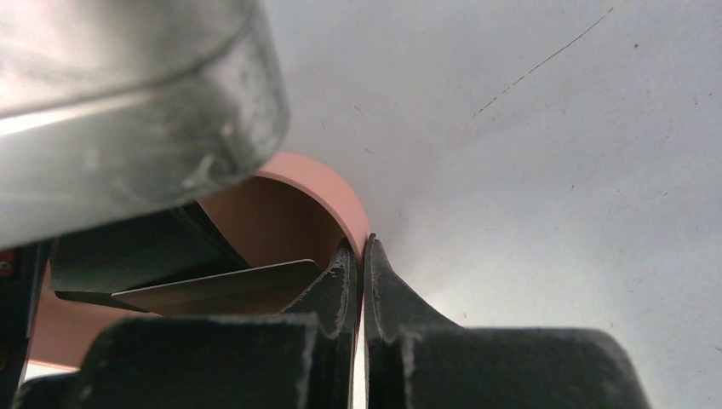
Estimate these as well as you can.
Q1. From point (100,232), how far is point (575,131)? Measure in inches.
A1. 7.4 inches

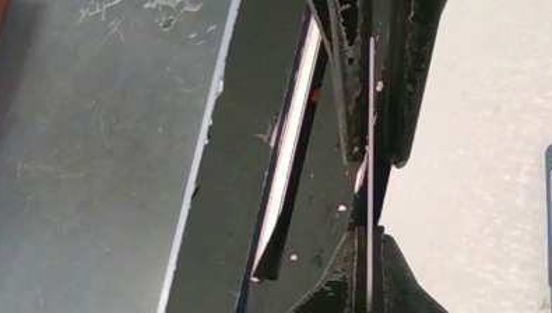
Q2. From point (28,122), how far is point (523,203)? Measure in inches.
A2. 17.0 inches

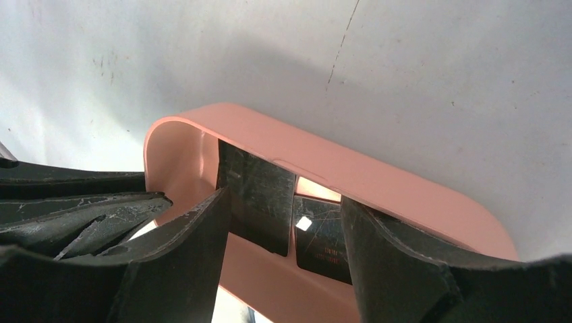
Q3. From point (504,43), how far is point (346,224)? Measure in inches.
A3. 3.7 inches

